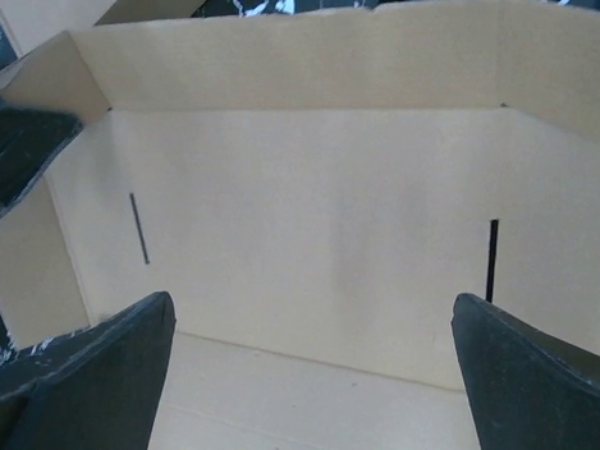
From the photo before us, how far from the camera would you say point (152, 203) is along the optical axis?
1.221 ft

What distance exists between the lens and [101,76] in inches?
12.85

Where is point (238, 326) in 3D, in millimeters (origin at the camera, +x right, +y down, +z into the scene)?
(-47, 78, 382)

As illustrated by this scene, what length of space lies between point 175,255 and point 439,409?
0.217 meters

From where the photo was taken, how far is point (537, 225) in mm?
258

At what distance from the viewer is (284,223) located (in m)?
0.336

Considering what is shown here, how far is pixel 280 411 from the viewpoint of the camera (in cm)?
36.5

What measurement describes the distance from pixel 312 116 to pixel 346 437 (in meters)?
0.217

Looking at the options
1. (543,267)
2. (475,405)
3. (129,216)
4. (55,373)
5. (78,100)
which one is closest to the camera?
(55,373)

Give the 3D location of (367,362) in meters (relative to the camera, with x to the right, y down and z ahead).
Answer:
(0.047, 0.095, 0.341)

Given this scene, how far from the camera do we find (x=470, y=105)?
10.17 inches

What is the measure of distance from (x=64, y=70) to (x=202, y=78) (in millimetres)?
85

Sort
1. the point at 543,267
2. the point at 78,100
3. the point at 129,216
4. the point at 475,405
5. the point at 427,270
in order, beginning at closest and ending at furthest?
the point at 475,405, the point at 543,267, the point at 427,270, the point at 78,100, the point at 129,216

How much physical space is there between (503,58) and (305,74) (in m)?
0.104

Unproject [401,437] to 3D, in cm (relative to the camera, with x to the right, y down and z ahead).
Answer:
(6.7, 14.2, 32.6)

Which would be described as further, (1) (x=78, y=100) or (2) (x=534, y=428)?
(1) (x=78, y=100)

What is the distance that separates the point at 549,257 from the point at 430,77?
113 millimetres

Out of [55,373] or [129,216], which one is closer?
[55,373]

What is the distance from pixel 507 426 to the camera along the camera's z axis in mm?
103

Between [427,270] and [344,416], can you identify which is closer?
[427,270]

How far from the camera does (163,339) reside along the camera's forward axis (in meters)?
0.137

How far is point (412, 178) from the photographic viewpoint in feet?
0.945

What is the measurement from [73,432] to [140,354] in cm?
3.3
